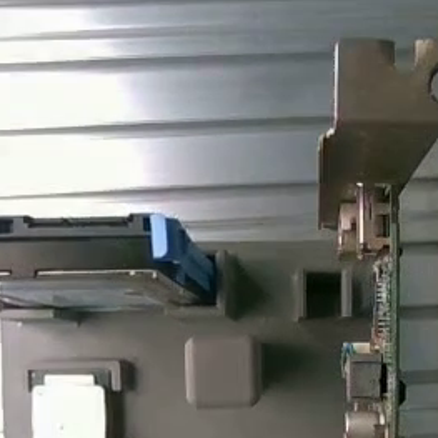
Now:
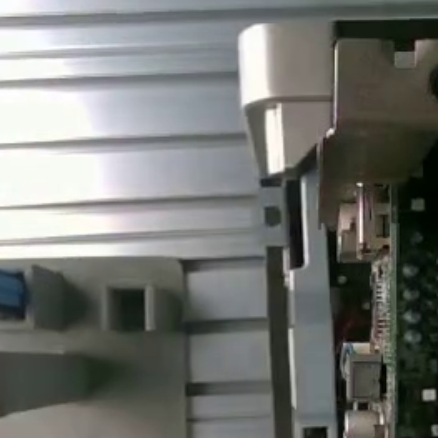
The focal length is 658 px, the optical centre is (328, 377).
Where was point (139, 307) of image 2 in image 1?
[330, 293]
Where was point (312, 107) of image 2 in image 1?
out of view
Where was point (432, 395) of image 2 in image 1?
out of view
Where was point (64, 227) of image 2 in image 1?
[236, 210]
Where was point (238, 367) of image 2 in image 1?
[417, 356]
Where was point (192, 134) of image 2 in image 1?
hidden
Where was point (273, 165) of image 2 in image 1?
out of view
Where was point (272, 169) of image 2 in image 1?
out of view
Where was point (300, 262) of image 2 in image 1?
out of view
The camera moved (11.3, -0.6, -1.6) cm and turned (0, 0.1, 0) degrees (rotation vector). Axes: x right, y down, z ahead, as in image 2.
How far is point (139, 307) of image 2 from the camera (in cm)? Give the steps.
Match in image 1: (330, 293)
Lens distortion: small
Without the rotation = (330, 293) rotated by (0, -0.1, 0) degrees = (329, 293)
Shift in x = 329 - 139 = 190 px
Pixels from centre = 329 - 328 = 1 px
Depth = (focal length * move right - pixels from centre * move ahead) / shift = (658 * 11.3 - 1 * (-1.6)) / 190 = (7435.4 - (-1.6)) / 190 = 7437 / 190 = 39.1 cm
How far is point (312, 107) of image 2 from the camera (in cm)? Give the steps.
Match in image 1: out of view, so can't triangulate
Depth by eye ~ 25.7 cm
